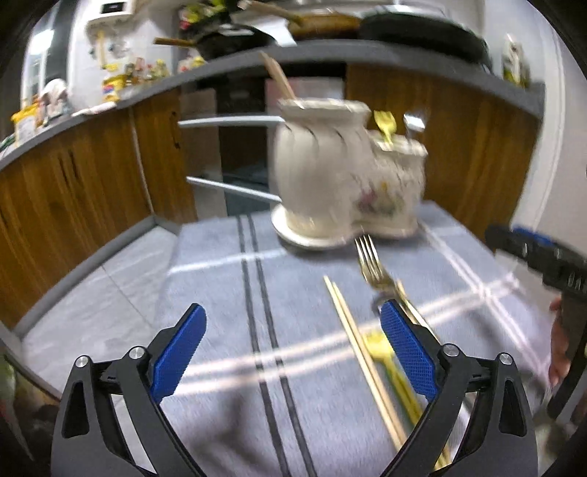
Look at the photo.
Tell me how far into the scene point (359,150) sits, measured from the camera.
Maybe 18.2 centimeters.
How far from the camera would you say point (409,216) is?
Its depth is about 24.3 centimeters.
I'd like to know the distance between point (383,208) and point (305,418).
Somewhere around 21.1 centimeters.
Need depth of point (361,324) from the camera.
Somewhere near 17.5 centimeters.
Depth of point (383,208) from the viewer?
About 23.0 centimeters.
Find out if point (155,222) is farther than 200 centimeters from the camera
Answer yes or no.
No
